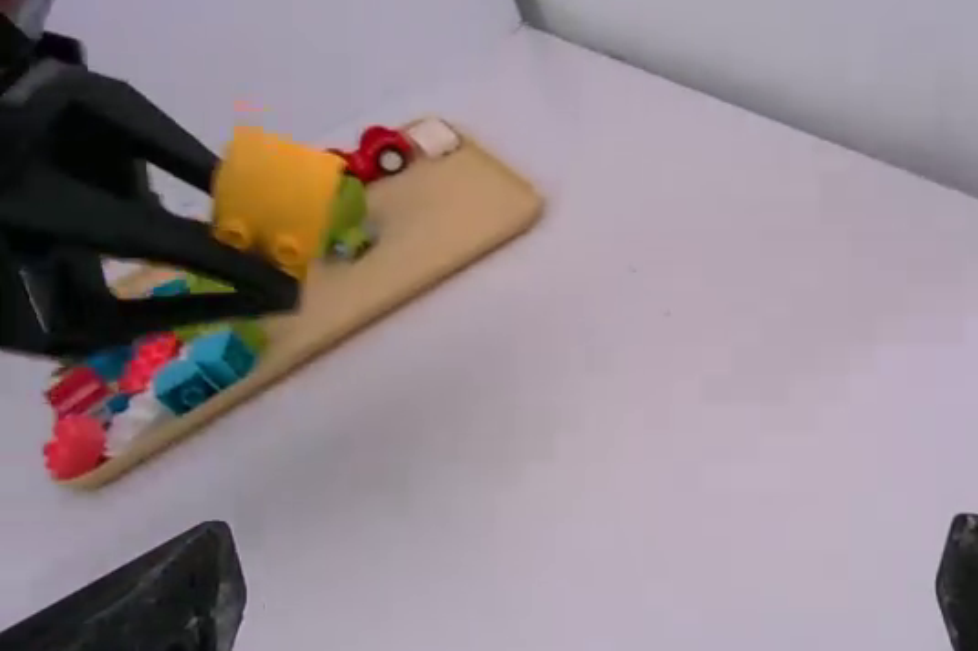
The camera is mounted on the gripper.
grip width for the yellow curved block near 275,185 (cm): 3.4
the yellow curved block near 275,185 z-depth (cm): 21.0
